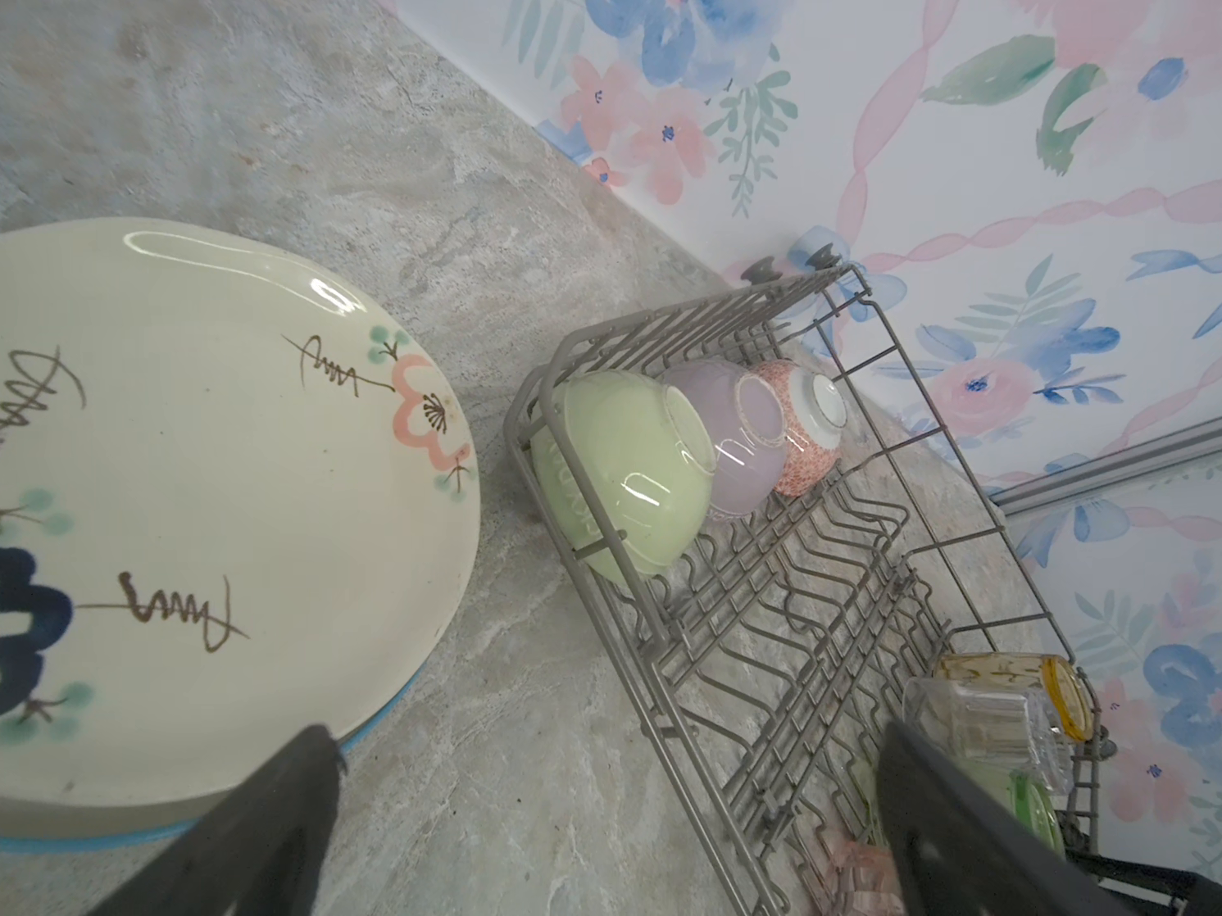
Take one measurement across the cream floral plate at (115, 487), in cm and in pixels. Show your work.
Actual size ≈ 20.2 cm
Opposite edges: (157, 219), (157, 838)
Size in pixels = 838 − 219 = 619 px
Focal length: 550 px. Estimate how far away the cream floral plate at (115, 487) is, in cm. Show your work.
Distance from the camera = focal length × actual size / size in pixels = 550 × 20.2 / 619 = 17.9 cm
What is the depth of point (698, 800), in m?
0.315
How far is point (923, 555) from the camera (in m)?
0.599
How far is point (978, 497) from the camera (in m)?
0.770
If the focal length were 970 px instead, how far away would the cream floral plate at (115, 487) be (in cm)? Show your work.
Distance from the camera = focal length × actual size / size in pixels = 970 × 20.2 / 619 = 31.7 cm
